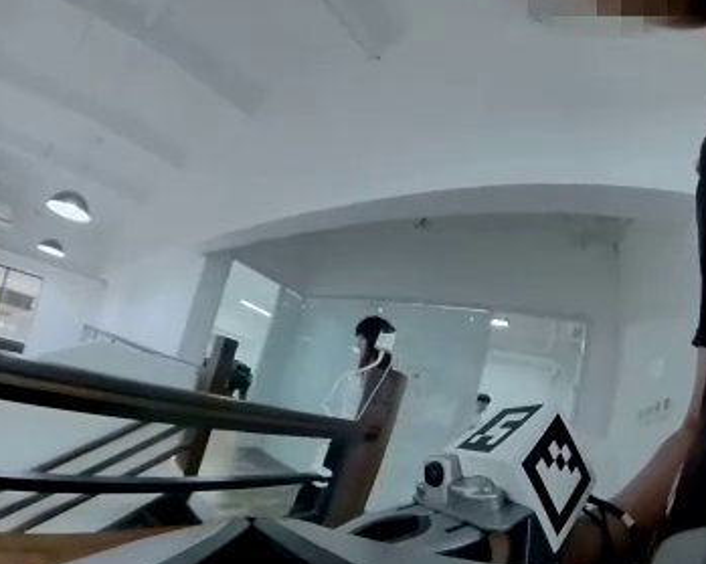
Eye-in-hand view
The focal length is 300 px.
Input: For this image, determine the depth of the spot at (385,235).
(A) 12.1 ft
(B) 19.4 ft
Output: A
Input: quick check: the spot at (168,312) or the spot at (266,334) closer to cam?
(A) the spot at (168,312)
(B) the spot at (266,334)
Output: A
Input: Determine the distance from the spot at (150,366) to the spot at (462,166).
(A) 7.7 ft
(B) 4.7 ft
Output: A
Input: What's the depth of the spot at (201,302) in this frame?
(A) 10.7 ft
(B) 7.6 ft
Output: A
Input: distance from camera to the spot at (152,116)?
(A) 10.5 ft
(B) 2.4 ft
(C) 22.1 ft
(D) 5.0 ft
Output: A
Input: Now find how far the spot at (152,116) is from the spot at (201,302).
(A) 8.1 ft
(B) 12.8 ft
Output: A
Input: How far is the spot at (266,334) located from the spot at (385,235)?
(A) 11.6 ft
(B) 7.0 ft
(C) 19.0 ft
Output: B
